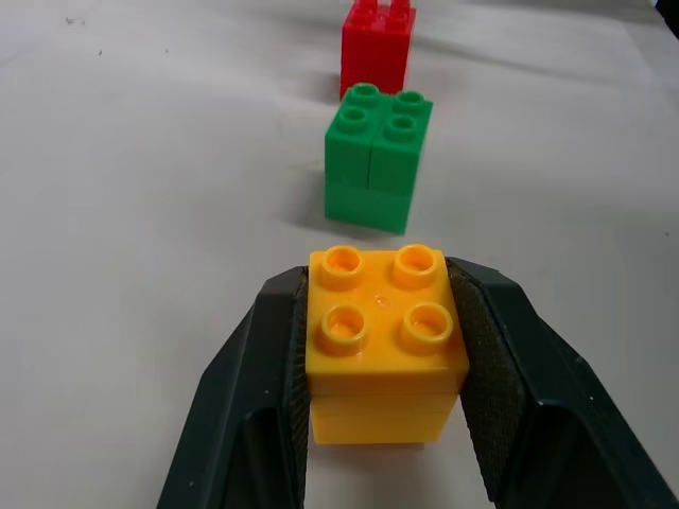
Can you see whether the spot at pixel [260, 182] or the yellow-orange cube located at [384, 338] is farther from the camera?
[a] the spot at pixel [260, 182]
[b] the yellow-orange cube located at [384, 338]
a
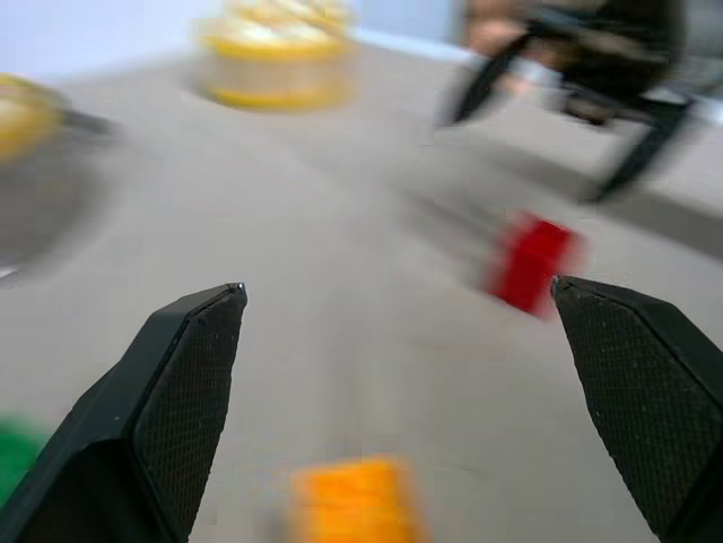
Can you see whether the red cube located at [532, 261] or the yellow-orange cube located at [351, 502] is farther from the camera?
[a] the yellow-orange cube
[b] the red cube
b
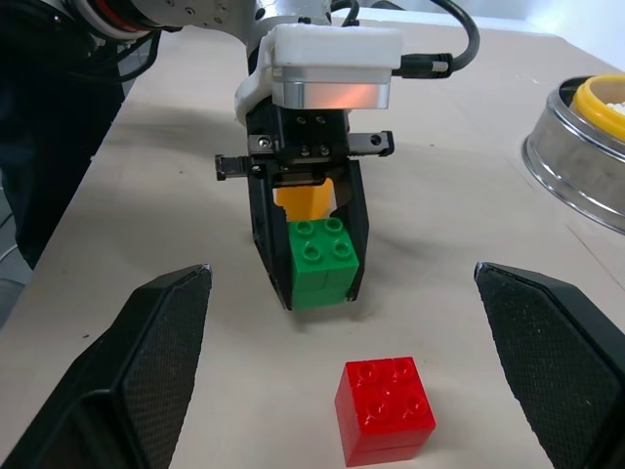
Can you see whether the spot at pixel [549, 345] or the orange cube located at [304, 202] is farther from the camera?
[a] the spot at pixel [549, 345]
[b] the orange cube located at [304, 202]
b
